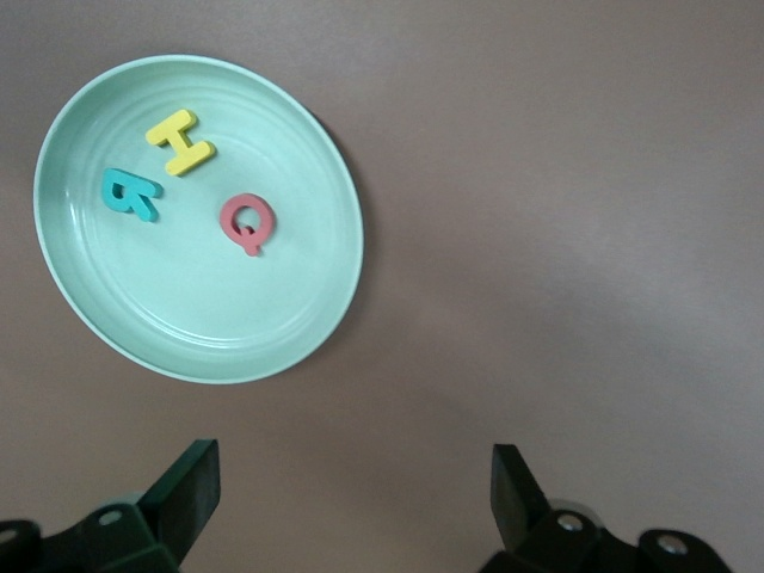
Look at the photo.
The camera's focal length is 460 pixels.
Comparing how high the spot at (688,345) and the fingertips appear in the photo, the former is higher.
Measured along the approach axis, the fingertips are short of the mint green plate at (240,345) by 15.3 cm.
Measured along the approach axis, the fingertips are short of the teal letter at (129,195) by 13.3 cm.
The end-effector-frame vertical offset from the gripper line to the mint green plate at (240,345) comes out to 1.2 cm up.
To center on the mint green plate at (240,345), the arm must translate left.
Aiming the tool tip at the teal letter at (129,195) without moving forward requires 15.0 cm to the left and 11.1 cm up.
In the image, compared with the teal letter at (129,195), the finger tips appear lower.
